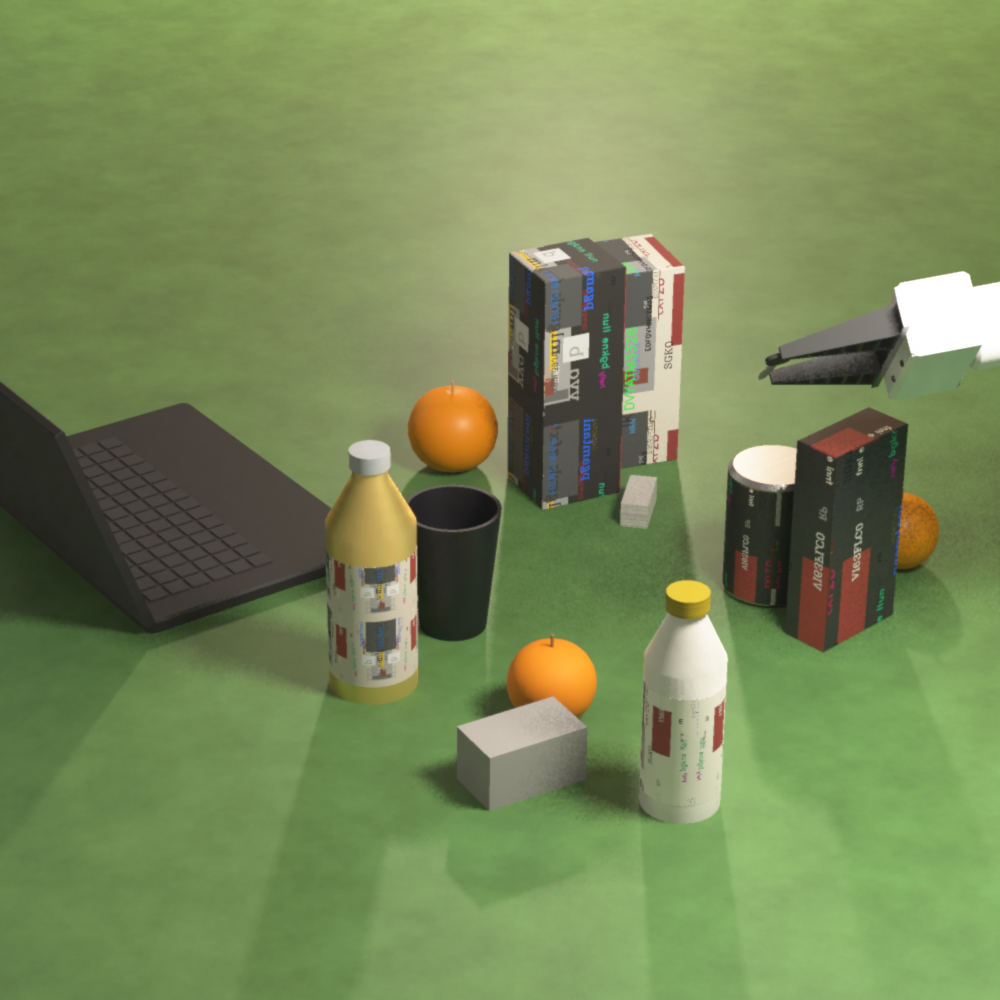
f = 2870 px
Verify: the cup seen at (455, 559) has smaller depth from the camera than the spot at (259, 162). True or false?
true
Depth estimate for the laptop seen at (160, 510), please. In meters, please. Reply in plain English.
Approximately 2.4 metres.
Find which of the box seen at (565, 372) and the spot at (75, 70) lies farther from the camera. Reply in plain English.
Looks like the spot at (75, 70).
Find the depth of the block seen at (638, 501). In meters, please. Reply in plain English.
The block seen at (638, 501) sits about 2.4 metres away.
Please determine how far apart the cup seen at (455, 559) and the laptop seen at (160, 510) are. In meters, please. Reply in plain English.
My estimate is 0.3 metres.
